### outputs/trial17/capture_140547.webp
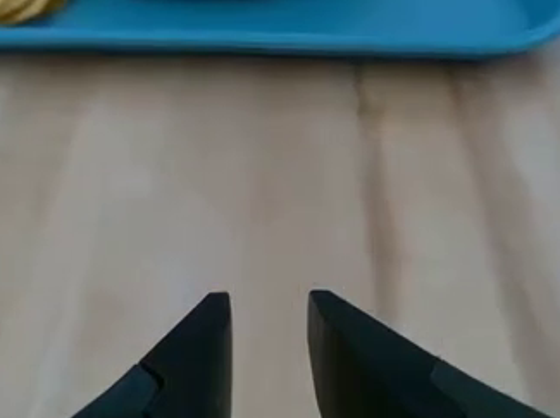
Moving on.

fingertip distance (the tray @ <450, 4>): 30.7 cm
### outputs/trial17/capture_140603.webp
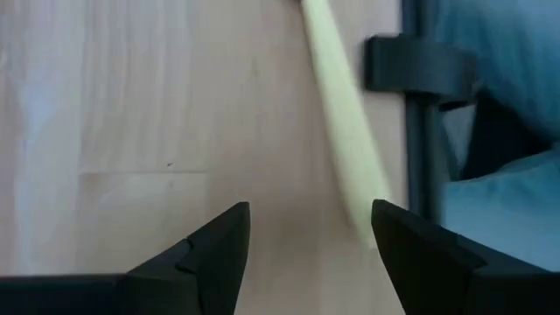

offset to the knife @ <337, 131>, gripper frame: Right: 1.5 cm / up: 2.3 cm / forward: 3.2 cm
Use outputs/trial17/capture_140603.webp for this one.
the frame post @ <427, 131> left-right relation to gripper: Right
